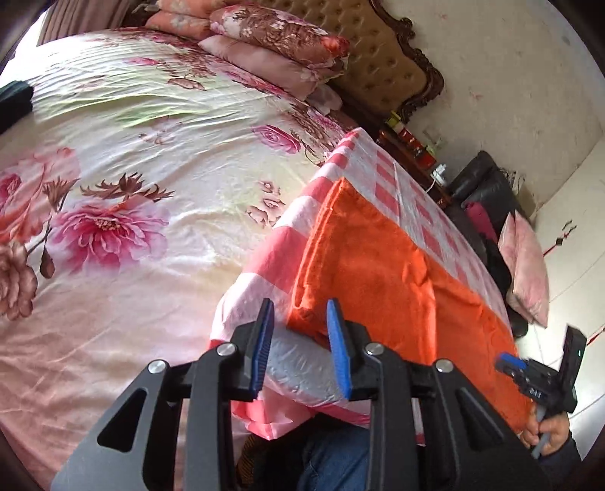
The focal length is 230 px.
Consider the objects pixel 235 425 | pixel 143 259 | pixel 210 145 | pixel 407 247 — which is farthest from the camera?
pixel 210 145

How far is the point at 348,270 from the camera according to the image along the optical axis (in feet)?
0.603

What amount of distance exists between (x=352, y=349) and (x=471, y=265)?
593 mm

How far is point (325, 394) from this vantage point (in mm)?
124

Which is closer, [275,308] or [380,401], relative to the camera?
[380,401]

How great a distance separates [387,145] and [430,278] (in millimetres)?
1001

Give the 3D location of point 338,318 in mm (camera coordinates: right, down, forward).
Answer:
(17, 31, 100)

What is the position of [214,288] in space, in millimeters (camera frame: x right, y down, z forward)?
(-100, 46, 253)

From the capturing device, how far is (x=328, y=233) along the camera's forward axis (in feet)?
0.637

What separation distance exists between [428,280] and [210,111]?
0.554 m

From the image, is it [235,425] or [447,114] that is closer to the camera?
[235,425]

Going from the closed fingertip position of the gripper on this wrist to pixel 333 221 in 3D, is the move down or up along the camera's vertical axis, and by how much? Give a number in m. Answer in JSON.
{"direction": "up", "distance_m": 0.060}

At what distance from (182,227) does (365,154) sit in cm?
36.6

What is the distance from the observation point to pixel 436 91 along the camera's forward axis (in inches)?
40.99

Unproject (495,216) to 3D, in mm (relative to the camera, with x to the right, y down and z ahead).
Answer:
(1199, -202, 1065)

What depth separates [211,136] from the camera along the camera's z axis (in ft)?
1.325

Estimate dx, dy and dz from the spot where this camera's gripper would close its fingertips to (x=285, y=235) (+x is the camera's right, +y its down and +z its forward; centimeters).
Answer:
(-1.2, -4.5, 4.9)

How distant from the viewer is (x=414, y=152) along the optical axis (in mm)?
1188

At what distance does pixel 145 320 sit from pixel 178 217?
0.145 metres

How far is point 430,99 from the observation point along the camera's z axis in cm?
109.4

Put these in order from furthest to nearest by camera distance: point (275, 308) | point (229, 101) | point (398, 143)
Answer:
point (398, 143)
point (229, 101)
point (275, 308)

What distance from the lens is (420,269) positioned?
9.82 inches

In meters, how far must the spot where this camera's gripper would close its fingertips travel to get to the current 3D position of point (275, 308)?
0.018

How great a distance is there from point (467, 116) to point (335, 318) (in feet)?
5.773

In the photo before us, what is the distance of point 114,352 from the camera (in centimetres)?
14.8

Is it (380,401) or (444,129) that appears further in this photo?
(444,129)

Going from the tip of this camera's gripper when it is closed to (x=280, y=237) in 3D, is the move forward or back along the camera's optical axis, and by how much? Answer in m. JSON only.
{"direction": "forward", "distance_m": 0.047}
